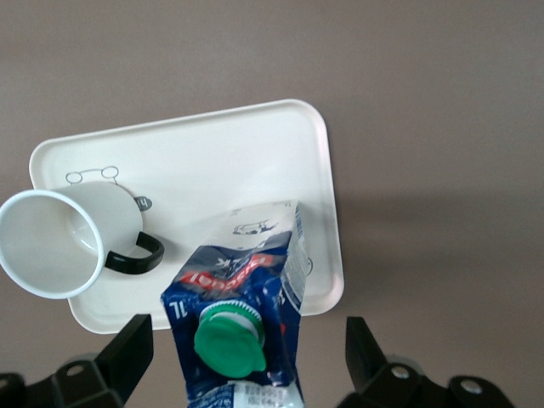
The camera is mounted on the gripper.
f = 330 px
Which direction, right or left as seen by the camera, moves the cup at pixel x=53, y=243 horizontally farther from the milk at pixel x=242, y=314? left
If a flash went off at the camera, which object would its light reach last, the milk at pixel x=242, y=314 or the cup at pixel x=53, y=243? the cup
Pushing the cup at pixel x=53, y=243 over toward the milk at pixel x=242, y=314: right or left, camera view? right
